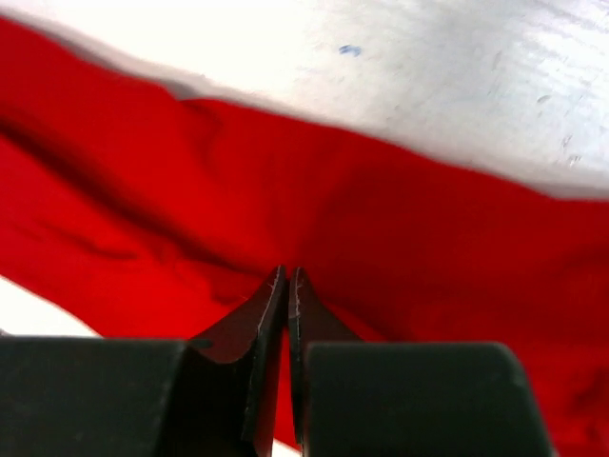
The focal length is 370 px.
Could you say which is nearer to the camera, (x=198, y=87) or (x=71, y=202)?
(x=198, y=87)

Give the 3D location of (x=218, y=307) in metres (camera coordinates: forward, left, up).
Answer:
(0.209, 0.049, -0.041)

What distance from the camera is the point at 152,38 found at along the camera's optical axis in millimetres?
158

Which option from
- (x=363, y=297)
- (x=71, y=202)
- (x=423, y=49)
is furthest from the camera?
(x=71, y=202)

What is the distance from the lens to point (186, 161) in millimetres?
174

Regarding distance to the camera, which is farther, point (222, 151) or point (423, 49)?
point (222, 151)

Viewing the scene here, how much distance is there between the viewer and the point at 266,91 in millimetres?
150

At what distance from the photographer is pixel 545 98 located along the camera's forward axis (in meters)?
0.117

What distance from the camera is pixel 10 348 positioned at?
3.4cm

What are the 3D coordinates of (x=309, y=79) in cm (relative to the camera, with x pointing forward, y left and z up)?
(14.1, -0.2, 5.9)

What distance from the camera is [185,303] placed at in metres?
0.224

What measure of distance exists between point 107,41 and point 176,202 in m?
0.078

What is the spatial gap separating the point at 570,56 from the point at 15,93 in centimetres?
25.3

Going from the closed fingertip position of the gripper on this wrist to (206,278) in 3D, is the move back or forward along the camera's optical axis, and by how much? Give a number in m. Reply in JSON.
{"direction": "forward", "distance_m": 0.052}

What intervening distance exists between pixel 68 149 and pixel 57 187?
28 millimetres

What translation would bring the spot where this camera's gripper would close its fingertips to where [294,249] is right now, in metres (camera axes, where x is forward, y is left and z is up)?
(0.022, -0.002, 0.009)

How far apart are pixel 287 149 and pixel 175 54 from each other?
6.4cm

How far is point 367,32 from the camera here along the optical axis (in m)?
0.127

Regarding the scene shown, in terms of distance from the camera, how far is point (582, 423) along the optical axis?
0.148m

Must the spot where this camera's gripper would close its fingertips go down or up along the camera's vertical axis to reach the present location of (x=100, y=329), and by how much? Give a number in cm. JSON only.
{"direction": "down", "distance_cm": 5.4}

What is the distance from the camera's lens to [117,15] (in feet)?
0.523

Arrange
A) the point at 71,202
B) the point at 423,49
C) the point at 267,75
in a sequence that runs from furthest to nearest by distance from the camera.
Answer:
the point at 71,202, the point at 267,75, the point at 423,49

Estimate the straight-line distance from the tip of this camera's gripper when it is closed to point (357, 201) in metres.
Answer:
0.041

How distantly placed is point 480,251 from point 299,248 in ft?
0.245

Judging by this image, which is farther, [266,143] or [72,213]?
[72,213]

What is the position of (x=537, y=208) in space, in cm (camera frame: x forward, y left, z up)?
(12.8, -8.1, 0.9)
